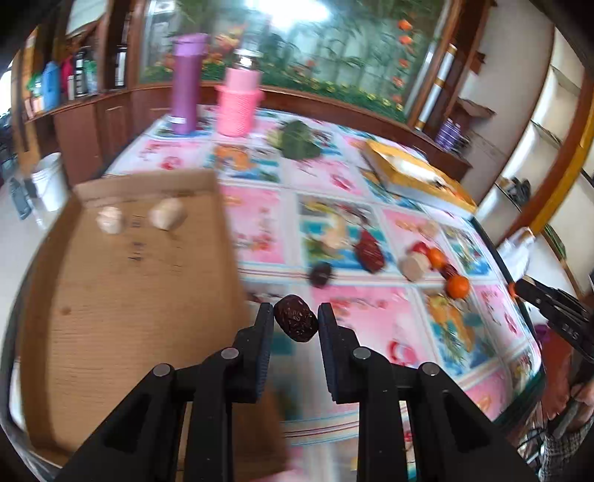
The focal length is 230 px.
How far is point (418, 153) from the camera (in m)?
0.631
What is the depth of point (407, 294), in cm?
24.9
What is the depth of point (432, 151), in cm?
127.1
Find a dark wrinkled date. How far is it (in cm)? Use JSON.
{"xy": [296, 323], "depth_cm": 12.1}
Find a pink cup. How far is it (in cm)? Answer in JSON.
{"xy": [237, 105], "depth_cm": 36.7}
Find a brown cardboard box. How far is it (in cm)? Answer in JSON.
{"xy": [122, 282], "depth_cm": 16.6}
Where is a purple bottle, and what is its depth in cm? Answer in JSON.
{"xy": [186, 83], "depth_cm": 31.7}
